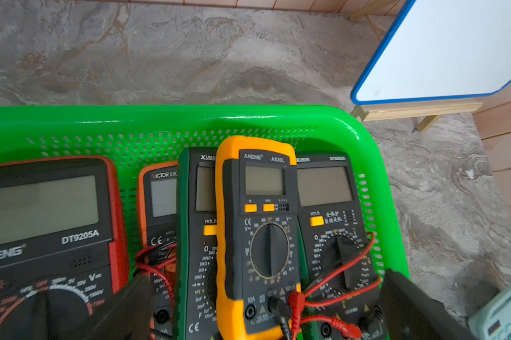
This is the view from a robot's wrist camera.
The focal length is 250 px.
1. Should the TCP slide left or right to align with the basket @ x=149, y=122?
left
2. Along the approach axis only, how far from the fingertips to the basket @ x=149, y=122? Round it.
11 centimeters
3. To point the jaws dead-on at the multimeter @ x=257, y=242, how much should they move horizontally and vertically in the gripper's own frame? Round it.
left: 1 centimeter, down: 5 centimeters
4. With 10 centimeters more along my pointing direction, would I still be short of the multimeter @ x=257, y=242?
no
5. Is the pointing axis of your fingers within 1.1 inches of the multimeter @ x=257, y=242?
no
